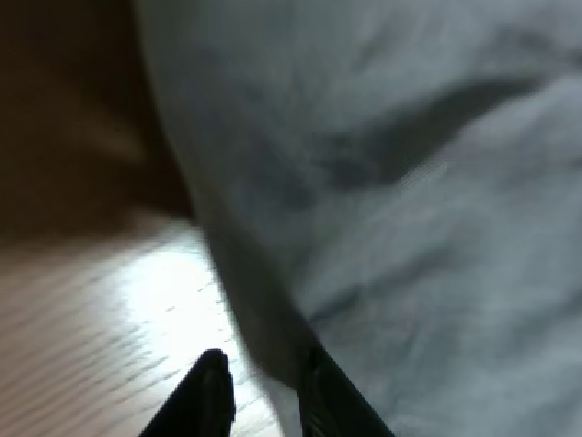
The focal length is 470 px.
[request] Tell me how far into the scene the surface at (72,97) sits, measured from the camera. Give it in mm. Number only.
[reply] 105
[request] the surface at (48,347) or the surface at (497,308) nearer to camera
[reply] surface at (48,347)
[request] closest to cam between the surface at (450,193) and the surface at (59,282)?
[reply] surface at (59,282)
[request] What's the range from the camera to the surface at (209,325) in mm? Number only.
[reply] 136
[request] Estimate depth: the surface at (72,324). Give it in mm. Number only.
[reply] 121
